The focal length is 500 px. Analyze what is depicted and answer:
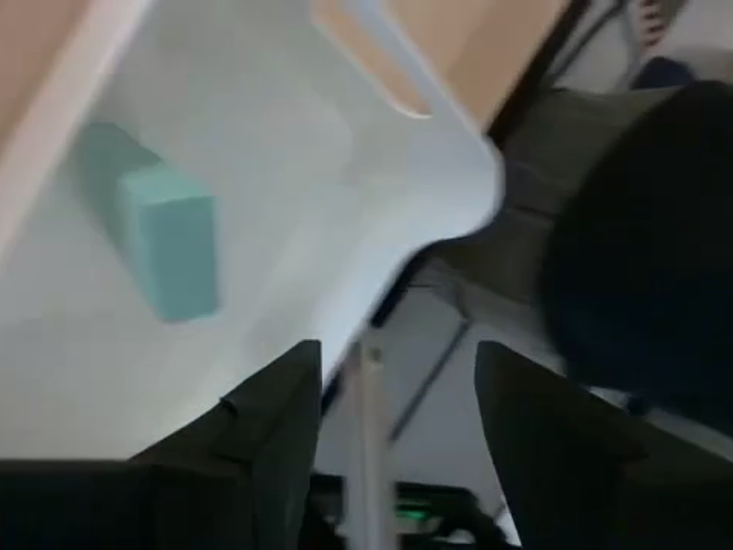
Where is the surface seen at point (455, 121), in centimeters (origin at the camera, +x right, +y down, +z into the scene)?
(2.9, -5.0, 16.3)

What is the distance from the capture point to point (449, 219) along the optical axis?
20.2 cm

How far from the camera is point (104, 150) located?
16.5 centimetres

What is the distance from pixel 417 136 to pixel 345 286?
0.082 meters

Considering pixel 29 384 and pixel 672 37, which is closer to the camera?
pixel 29 384

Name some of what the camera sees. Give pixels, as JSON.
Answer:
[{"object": "teal block", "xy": [153, 222]}]

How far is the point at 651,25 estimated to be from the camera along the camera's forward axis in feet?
6.709

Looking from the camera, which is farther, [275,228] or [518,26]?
[518,26]

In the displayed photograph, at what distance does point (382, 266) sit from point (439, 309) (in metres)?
0.145

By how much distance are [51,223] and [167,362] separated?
0.253ft

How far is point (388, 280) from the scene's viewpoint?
0.224m

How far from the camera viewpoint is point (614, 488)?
61 millimetres

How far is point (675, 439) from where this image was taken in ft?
0.218

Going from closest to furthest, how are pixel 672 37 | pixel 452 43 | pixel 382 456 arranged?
1. pixel 452 43
2. pixel 382 456
3. pixel 672 37

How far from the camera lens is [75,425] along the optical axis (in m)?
0.209

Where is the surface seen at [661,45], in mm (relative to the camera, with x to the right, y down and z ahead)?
(1406, -1093, 2352)

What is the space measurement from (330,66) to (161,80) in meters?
0.074

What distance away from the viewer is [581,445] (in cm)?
6.7
